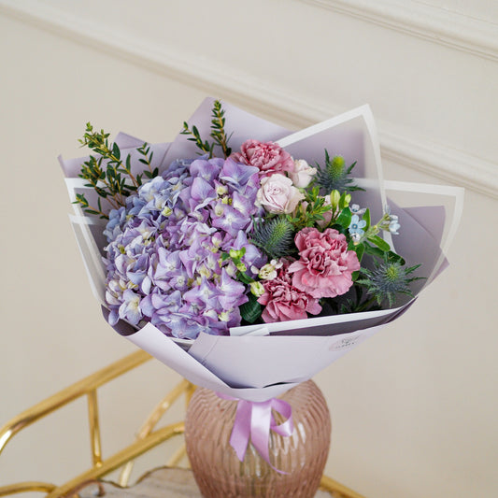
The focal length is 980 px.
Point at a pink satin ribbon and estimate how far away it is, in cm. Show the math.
Position in the image: (259, 425)
Edges: (232, 446), (288, 403)
Apparent span = √((288 − 232)² + (446 − 403)²) = 71 px
Real span ≈ 7.2 cm
Distance = focal length × real span / apparent span = 980 × 7.2 / 71 = 99.4 cm
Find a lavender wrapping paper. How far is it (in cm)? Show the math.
Position in the image: (289, 340)
Edges: (118, 332), (460, 189)
Apparent span = √((460 − 118)² + (332 − 189)²) = 371 px
Real span ≈ 35.2 cm
Distance = focal length × real span / apparent span = 980 × 35.2 / 371 = 93.0 cm
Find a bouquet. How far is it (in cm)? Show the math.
Position in the image: (250, 245)
Edges: (77, 234), (444, 259)
Apparent span = √((444 − 77)² + (259 − 234)²) = 368 px
Real span ≈ 33.7 cm
Distance = focal length × real span / apparent span = 980 × 33.7 / 368 = 89.7 cm
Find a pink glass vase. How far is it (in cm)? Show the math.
Position in the image: (254, 468)
Edges: (187, 449), (329, 446)
Apparent span = √((329 − 187)² + (449 − 446)²) = 142 px
Real span ≈ 14.9 cm
Distance = focal length × real span / apparent span = 980 × 14.9 / 142 = 102.8 cm
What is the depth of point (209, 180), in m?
0.910
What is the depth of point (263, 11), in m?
1.166
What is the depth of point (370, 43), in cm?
110.4
